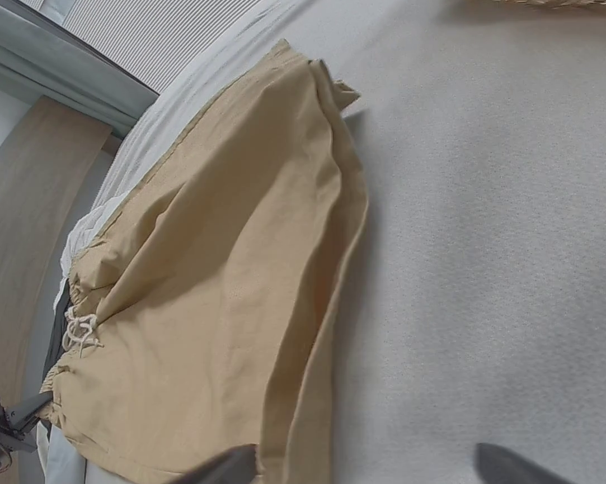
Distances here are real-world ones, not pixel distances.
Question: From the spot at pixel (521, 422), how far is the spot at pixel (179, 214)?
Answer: 20.4cm

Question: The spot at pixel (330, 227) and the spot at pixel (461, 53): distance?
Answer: 11.7cm

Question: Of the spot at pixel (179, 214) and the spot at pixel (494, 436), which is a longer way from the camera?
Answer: the spot at pixel (179, 214)

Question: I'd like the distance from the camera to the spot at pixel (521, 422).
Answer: 5.4cm

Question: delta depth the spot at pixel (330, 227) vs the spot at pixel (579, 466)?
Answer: 8.4cm

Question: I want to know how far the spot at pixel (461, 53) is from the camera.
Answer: 12.8cm

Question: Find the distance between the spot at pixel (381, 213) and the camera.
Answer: 12.1cm

